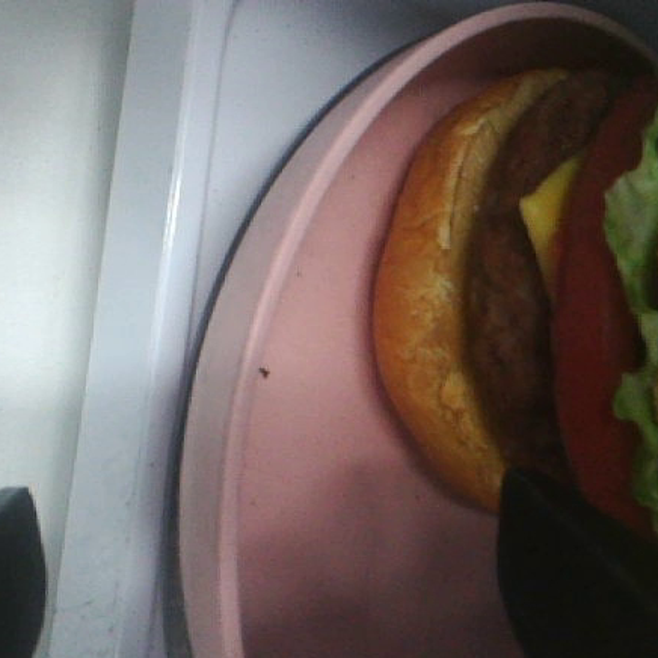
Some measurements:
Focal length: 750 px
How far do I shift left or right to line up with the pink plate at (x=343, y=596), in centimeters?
right by 2.0

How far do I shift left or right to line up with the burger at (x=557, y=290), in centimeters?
right by 5.3

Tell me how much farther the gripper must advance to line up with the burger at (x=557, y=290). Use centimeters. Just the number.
2.5

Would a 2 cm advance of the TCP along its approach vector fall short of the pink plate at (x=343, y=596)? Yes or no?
Yes

